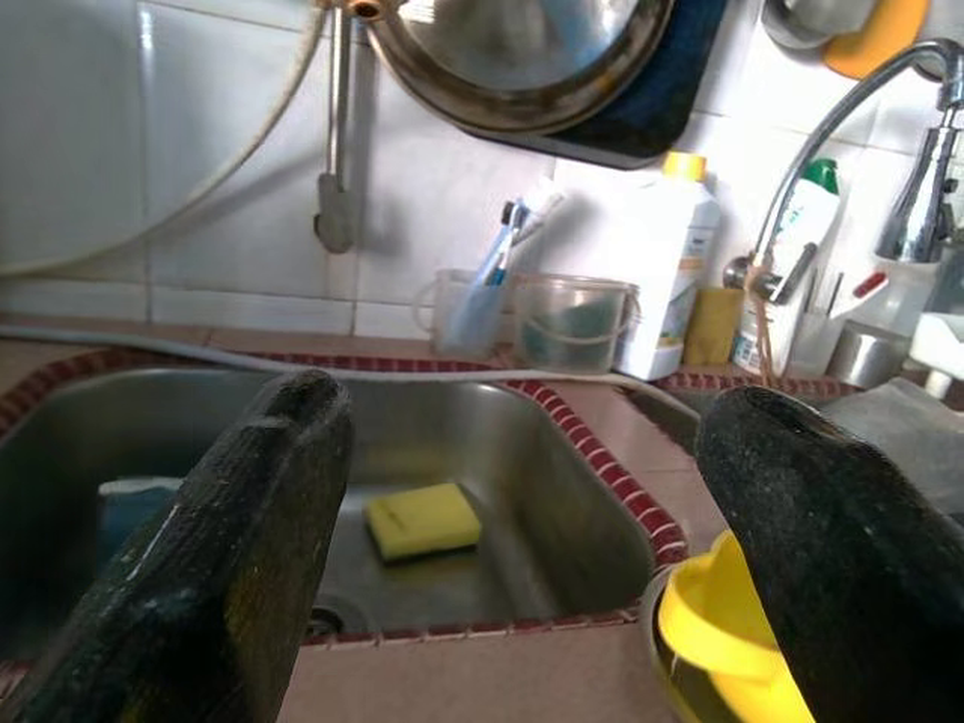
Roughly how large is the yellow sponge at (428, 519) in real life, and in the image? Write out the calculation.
Physical span ≈ 9.5 cm
Edges: (372, 532), (471, 511)
Span in the image = √((471 - 372)² + (532 - 511)²) = 101 px
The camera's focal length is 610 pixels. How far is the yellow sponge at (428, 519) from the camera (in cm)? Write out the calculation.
Distance from the camera = focal length × physical span / span in the image = 610 × 9.5 / 101 = 57.4 cm
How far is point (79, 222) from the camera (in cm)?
52.7
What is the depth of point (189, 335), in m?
0.558
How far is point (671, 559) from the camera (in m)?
0.350
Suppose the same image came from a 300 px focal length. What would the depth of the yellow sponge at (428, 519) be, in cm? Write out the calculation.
Distance from the camera = focal length × physical span / span in the image = 300 × 9.5 / 101 = 28.2 cm
